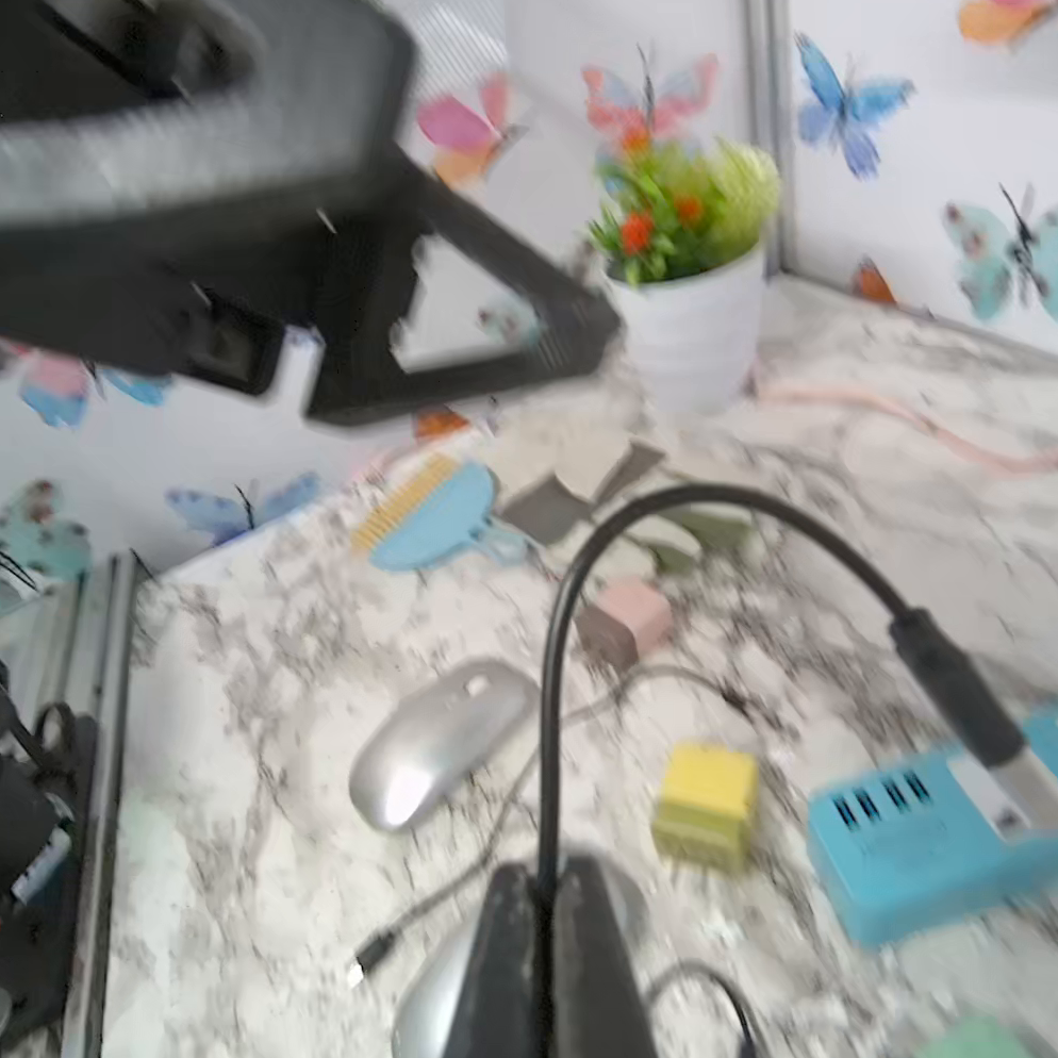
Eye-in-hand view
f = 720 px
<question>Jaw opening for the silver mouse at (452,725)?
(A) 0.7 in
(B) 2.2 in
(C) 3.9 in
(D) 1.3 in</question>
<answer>B</answer>
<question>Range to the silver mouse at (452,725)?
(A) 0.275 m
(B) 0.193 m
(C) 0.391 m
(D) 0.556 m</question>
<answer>C</answer>
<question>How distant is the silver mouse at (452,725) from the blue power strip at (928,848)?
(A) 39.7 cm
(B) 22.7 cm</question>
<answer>B</answer>
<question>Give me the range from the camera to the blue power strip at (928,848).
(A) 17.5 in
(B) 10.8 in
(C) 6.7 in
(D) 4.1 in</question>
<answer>B</answer>
